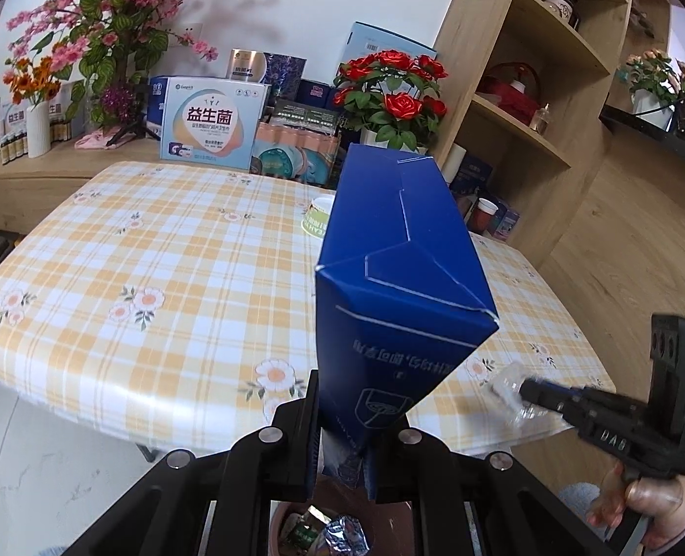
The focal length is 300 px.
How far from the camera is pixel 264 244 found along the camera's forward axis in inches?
17.63

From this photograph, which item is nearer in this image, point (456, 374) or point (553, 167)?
point (456, 374)

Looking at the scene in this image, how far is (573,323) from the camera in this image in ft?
2.011

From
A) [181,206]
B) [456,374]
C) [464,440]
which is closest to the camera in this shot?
[464,440]

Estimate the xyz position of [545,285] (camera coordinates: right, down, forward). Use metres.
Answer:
(0.581, 0.012, 0.726)

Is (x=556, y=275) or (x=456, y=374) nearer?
(x=456, y=374)

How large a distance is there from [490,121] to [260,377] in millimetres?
1087

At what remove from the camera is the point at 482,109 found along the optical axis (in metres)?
0.674

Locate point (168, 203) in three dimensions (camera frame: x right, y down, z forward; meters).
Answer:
(-0.307, -0.139, 0.463)

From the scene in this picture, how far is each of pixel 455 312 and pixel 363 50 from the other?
0.984 m

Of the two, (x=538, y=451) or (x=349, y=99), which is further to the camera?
(x=538, y=451)

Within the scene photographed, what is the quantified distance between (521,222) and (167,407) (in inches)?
42.27

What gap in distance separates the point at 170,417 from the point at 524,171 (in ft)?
3.810

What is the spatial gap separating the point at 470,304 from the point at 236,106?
30.97 inches

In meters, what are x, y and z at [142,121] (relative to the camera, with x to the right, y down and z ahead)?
(-0.666, -0.546, 0.756)

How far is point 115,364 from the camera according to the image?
0.726 ft

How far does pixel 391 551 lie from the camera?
39.2cm

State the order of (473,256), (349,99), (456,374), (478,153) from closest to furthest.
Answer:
(473,256) < (456,374) < (349,99) < (478,153)

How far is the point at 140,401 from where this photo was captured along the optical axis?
20.9cm

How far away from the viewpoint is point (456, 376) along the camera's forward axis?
351 millimetres

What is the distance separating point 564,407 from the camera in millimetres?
166

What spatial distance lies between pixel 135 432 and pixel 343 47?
1.085 meters

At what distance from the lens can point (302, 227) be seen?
1.701 feet
